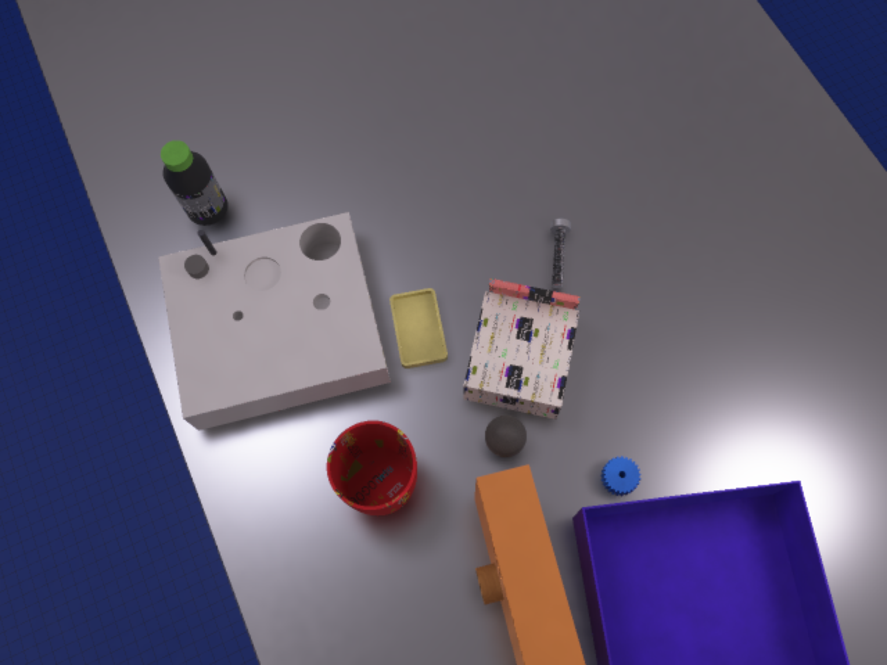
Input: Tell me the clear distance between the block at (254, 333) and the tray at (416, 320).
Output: 1.6 centimeters
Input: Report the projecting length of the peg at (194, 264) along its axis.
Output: 1.3 centimeters
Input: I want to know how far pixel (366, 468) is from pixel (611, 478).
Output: 25.0 centimeters
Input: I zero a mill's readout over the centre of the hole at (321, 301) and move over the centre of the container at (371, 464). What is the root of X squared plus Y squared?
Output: 18.8 centimeters
